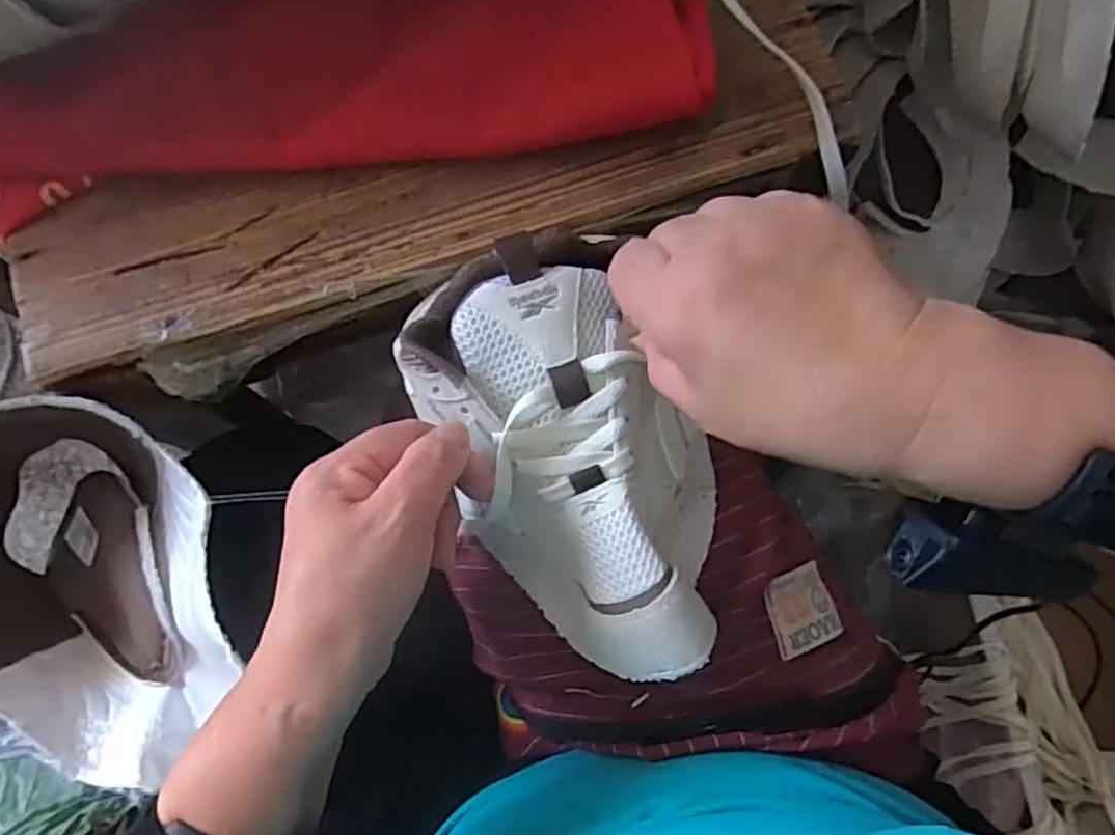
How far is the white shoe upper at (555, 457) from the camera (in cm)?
34.3
